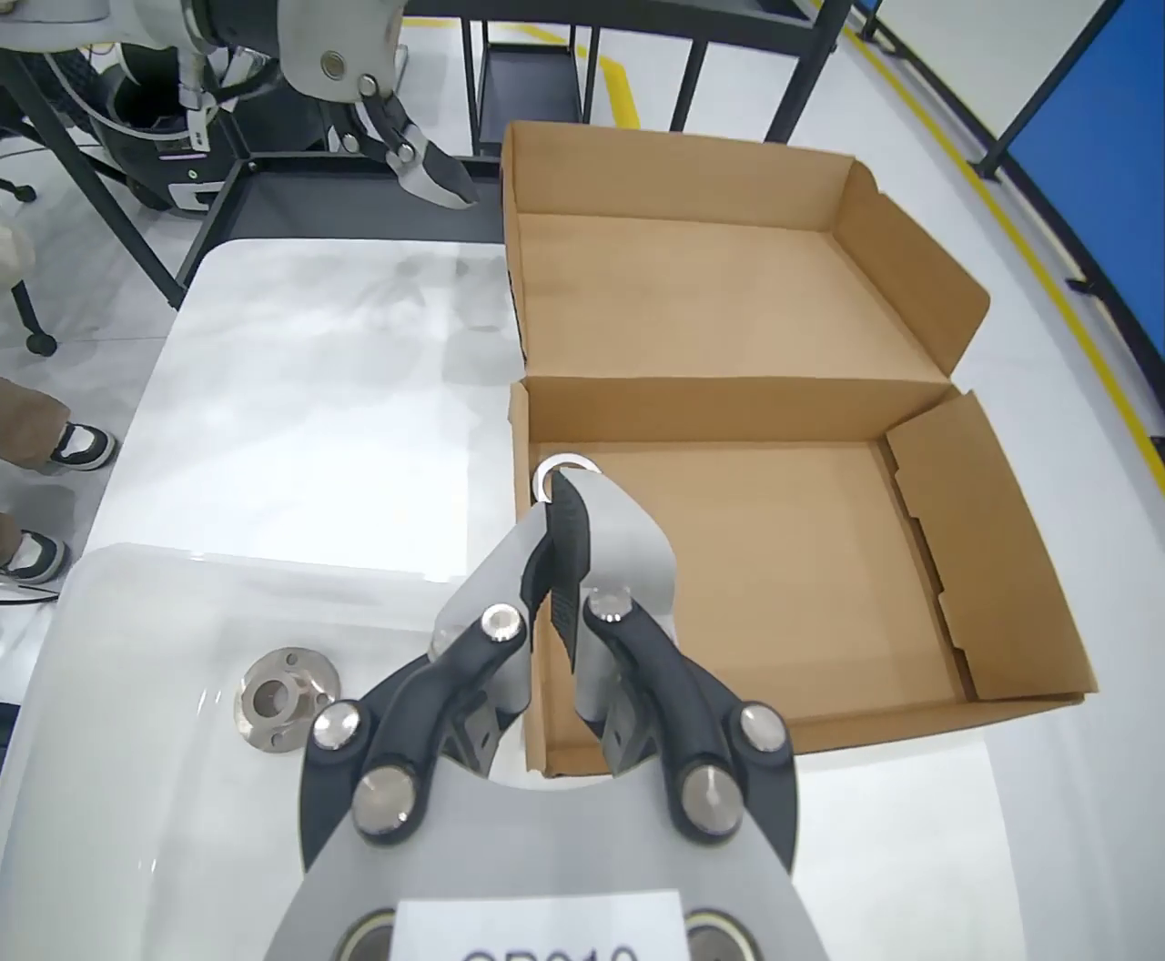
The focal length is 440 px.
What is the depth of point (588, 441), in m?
0.330
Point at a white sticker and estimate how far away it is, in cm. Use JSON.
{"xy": [542, 929], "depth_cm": 4.6}
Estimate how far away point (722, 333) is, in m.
0.303
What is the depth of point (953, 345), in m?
0.293
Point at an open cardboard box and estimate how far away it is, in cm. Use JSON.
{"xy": [773, 563], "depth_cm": 30.1}
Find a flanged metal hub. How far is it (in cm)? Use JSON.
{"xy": [286, 696], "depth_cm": 23.9}
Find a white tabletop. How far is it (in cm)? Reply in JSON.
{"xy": [300, 409], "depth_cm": 32.5}
